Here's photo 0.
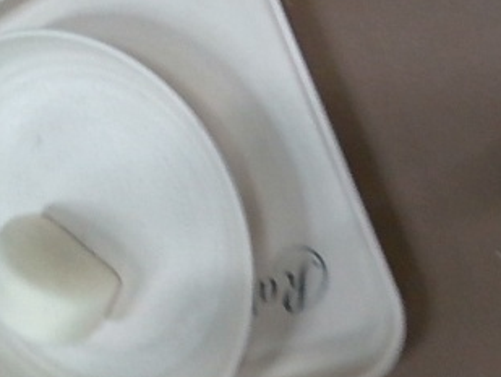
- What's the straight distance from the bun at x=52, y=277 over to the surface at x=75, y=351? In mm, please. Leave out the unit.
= 51
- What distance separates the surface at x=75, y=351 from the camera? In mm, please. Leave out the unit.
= 342
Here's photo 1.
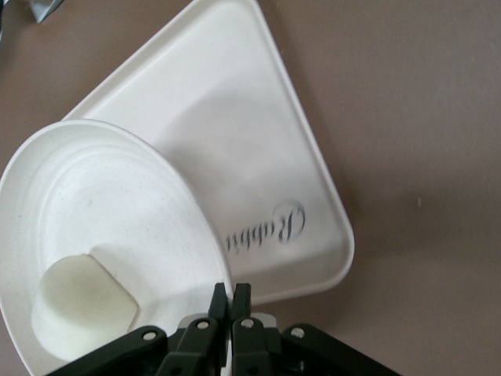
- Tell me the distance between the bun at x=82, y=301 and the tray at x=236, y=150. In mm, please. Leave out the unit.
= 141
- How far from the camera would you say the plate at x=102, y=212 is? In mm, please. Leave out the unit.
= 192
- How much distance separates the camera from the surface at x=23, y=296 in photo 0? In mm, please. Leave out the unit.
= 313
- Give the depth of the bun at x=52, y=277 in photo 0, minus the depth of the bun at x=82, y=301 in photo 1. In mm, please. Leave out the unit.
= 139
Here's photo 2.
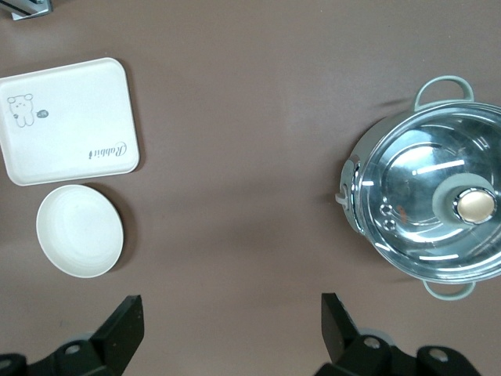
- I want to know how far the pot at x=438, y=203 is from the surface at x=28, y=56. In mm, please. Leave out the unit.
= 765
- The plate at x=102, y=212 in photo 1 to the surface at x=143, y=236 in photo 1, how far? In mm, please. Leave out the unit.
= 34
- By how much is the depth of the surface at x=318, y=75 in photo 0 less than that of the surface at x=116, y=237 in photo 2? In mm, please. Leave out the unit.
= 368
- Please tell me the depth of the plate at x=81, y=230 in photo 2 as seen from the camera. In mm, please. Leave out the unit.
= 642
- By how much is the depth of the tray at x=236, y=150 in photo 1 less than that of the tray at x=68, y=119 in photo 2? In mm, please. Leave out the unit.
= 372
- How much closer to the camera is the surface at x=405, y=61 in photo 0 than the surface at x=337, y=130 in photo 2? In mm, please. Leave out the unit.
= 290
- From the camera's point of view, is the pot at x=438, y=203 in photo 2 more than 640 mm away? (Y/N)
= N
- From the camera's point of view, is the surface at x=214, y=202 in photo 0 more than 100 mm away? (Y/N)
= Y
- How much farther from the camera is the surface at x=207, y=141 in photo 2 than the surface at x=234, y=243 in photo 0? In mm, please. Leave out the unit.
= 285
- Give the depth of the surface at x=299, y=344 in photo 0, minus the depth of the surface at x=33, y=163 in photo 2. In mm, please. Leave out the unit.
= -348
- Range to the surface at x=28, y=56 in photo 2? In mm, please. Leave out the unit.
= 596
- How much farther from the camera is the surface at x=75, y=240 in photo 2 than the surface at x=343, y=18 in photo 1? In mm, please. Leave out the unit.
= 461
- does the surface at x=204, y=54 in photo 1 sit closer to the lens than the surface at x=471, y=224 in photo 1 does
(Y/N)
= N
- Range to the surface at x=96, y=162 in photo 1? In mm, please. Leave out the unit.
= 182
